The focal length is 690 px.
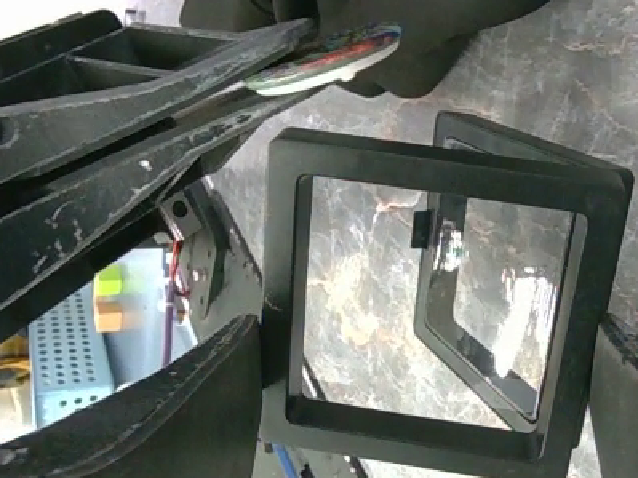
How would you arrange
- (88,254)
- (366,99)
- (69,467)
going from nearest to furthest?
(69,467) < (88,254) < (366,99)

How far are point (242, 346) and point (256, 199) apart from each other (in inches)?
12.04

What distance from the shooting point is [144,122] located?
0.184 meters

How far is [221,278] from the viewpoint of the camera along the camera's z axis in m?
0.482

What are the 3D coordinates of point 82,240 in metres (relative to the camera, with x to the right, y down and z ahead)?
(-0.061, 0.001, 0.194)

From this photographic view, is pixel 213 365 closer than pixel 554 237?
Yes

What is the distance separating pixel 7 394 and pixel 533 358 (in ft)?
2.764

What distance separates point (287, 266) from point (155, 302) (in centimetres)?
56.4

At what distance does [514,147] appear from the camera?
17.2 cm

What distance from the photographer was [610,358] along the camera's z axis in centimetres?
10.8

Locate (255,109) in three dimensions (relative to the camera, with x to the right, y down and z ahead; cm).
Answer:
(-1.6, -3.3, 18.3)

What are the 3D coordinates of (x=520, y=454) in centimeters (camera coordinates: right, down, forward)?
(4.0, 4.3, 13.3)

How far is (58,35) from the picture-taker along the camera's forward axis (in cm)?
22.1

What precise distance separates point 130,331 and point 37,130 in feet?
2.084

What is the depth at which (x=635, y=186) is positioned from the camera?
0.166 meters

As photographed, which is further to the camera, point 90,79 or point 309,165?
point 90,79

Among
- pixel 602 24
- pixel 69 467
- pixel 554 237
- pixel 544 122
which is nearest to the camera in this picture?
pixel 69 467

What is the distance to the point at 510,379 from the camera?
142 millimetres

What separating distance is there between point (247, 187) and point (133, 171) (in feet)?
0.822

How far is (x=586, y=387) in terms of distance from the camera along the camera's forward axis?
0.097m

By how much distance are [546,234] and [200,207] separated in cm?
38.7

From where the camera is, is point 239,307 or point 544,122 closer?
point 544,122

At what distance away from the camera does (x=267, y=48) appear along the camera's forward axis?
176mm
